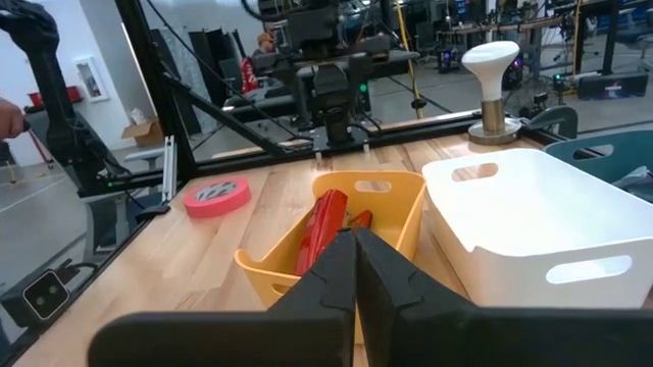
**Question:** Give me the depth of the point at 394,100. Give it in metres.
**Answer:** about 3.83 metres

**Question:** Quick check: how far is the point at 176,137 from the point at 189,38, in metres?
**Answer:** about 4.45 metres

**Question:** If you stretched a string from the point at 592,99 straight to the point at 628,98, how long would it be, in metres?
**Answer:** about 0.30 metres

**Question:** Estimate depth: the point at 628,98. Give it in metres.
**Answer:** about 3.42 metres

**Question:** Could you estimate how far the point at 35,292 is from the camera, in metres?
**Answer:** about 0.36 metres

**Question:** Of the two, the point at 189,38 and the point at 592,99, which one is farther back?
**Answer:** the point at 189,38

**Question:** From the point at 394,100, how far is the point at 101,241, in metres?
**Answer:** about 3.30 metres

